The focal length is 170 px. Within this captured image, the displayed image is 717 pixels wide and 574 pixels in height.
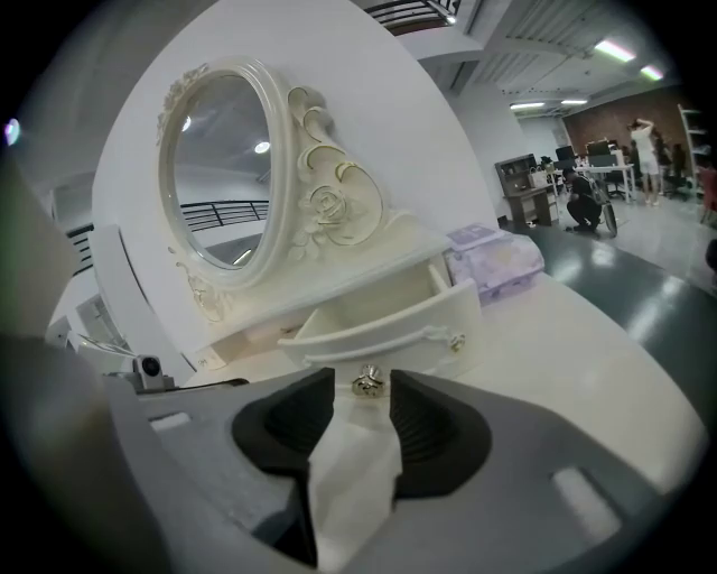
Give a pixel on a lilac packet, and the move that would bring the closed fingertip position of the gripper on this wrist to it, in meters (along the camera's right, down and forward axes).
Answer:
(494, 256), offset (0.155, -0.088, 0.049)

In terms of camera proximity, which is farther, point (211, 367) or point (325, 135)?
point (211, 367)

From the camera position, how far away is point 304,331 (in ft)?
0.55

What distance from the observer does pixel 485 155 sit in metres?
2.10

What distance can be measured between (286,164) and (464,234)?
1.006 ft

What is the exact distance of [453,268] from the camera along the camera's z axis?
0.572 feet

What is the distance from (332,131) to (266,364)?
0.46 meters

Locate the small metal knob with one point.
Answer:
(368,382)

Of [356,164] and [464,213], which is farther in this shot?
[464,213]

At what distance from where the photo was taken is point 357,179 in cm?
24.3

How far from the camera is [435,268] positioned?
154 mm

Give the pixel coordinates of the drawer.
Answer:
(380,327)

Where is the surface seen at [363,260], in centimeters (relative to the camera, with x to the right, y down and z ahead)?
(0.7, -4.8, 30.1)

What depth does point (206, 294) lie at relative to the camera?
0.42 m

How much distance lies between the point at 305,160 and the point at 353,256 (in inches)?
7.26

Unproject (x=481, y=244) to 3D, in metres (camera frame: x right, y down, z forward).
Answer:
(0.141, -0.050, 0.169)

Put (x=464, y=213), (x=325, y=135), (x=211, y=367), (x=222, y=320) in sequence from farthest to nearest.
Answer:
(x=222, y=320), (x=211, y=367), (x=464, y=213), (x=325, y=135)

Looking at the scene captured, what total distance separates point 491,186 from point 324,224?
3.63m

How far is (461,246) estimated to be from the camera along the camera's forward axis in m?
0.19

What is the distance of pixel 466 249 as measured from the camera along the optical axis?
177 mm
